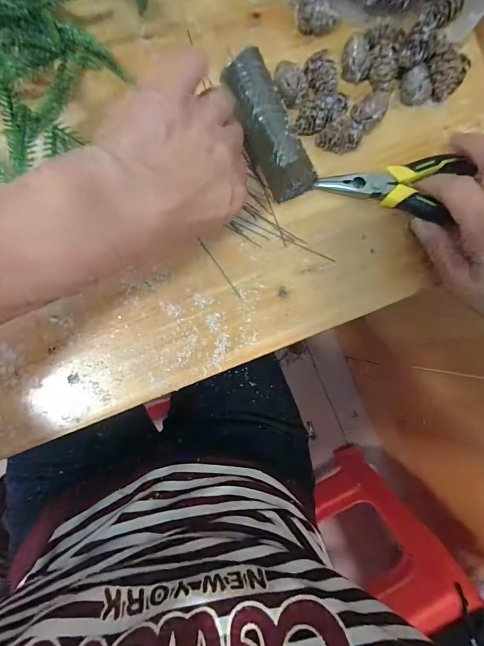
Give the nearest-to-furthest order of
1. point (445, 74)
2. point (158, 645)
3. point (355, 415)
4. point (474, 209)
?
point (158, 645), point (474, 209), point (445, 74), point (355, 415)

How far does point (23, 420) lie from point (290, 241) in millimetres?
242

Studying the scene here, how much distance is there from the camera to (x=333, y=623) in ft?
0.682

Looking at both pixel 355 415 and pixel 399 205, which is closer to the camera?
pixel 399 205

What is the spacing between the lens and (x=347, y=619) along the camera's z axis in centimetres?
20.9

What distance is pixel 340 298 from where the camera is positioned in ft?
0.906

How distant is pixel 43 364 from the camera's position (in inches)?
9.79

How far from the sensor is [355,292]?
0.276 meters

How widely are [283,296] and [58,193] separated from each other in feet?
0.569

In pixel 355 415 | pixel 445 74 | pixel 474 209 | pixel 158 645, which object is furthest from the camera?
pixel 355 415

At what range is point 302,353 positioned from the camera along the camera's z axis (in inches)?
39.79

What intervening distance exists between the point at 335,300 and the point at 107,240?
7.16 inches

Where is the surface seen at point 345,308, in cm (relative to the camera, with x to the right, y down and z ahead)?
(8.4, -1.1, 27.6)

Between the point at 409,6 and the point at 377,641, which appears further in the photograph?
the point at 409,6

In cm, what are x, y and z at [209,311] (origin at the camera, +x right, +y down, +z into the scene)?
(-2.5, -0.9, 26.4)

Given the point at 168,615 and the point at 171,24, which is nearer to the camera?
the point at 168,615

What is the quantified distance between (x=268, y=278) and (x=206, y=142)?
11.5cm

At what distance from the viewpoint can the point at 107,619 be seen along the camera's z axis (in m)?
0.198

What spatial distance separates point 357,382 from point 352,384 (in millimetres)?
23

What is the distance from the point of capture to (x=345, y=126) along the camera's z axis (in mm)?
261

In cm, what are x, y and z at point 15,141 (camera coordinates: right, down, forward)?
(-14.3, -11.4, 21.4)

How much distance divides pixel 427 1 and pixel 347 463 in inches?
38.39

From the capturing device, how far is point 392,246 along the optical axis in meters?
0.280
